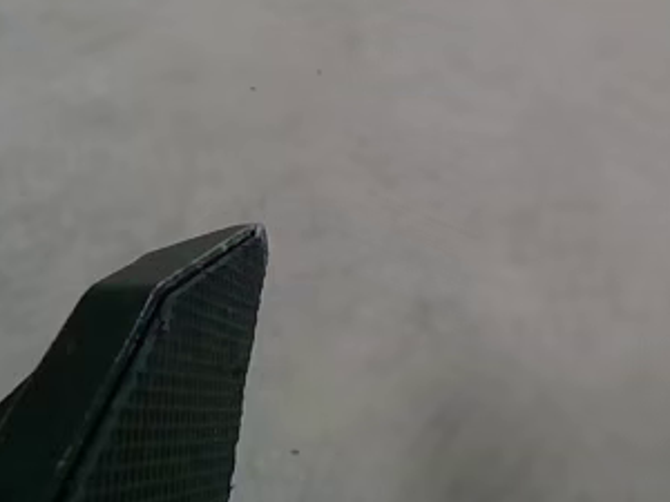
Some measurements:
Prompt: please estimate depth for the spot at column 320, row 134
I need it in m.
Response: I'd say 0.190 m.

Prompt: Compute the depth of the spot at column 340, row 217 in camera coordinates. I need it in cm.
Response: Around 17.7 cm.

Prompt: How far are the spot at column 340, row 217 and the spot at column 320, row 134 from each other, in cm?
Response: Roughly 2.3 cm in a straight line.

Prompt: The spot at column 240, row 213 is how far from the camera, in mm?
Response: It's about 180 mm away.

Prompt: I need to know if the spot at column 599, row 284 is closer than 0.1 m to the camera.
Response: no

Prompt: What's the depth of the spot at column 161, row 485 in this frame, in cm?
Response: It's 7.5 cm away.

